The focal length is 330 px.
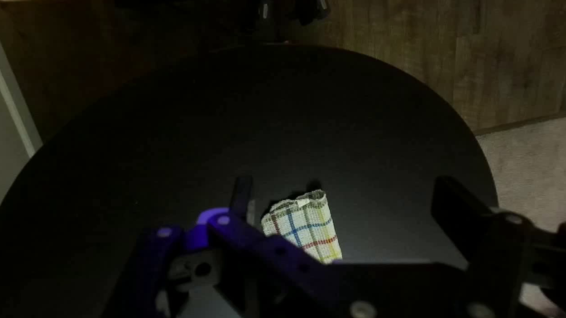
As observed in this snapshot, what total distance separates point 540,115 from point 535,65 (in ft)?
0.843

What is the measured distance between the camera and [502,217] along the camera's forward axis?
0.118 metres

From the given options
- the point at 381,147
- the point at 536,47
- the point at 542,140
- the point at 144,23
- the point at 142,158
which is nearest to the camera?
the point at 142,158

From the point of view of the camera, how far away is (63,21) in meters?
1.146

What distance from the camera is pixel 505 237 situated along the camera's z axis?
0.101m

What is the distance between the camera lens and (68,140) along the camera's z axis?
497 mm

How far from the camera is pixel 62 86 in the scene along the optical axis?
3.971ft

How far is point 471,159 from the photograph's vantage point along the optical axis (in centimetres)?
67.7

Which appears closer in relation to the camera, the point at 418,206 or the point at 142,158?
the point at 142,158

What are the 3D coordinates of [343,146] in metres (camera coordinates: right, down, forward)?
(0.109, -0.023, 0.601)

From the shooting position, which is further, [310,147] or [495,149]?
[495,149]

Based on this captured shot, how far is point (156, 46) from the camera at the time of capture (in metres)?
1.232

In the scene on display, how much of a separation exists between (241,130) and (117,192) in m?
0.223

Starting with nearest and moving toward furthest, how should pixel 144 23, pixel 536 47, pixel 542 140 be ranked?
pixel 144 23 → pixel 536 47 → pixel 542 140

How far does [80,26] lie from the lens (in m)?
1.161

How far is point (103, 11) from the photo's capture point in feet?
3.801

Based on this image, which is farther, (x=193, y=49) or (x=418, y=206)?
(x=193, y=49)

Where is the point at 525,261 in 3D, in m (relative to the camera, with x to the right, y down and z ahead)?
(0.064, 0.027, 0.089)

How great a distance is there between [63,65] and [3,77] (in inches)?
7.07

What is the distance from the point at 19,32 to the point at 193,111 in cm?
103.3

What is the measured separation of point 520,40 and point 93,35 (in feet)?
5.644

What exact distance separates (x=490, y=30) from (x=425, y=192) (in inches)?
43.60

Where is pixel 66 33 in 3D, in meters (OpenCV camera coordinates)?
(-0.753, -0.438, 1.159)
